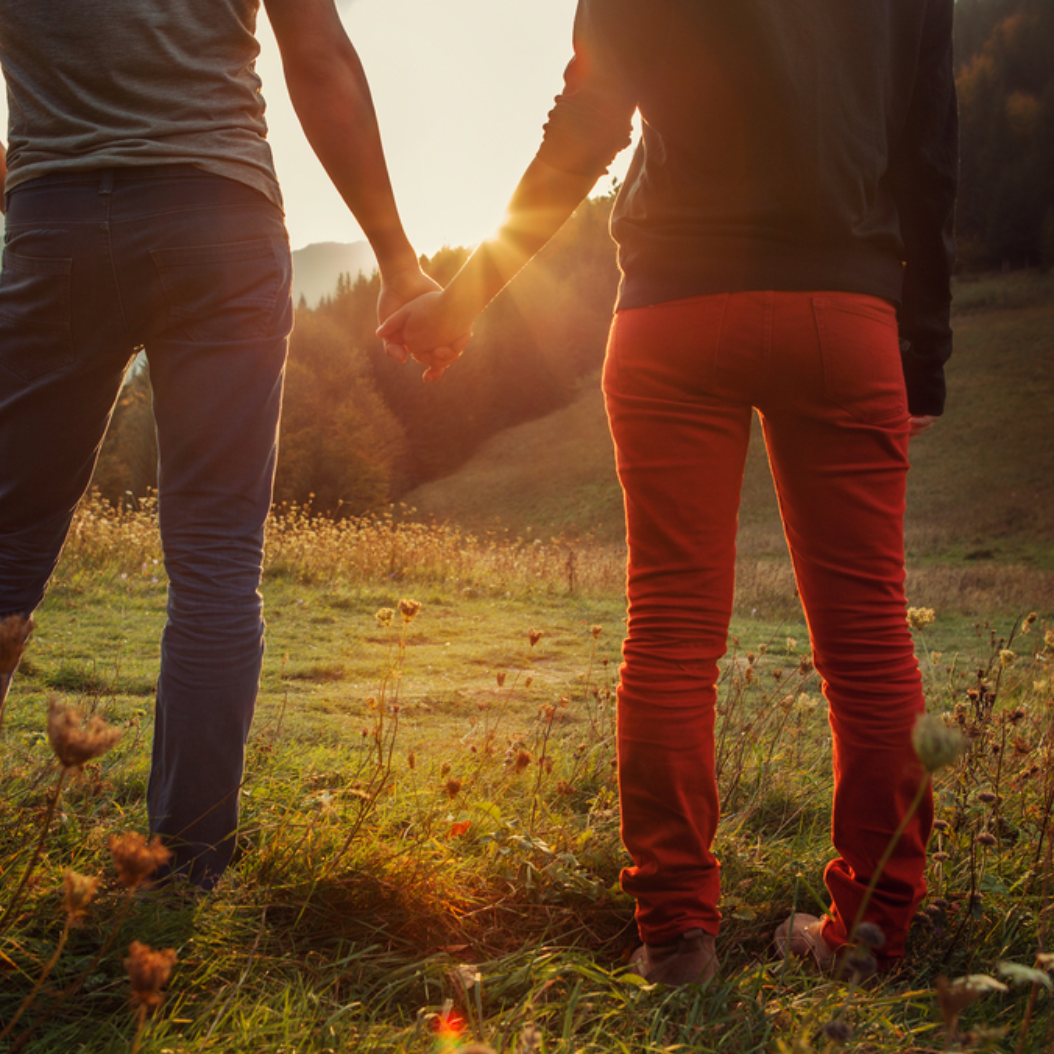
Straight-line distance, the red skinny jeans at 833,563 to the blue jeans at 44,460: 4 feet.
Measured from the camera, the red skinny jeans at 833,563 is 5 feet away.
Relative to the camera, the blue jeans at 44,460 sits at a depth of 5 feet.
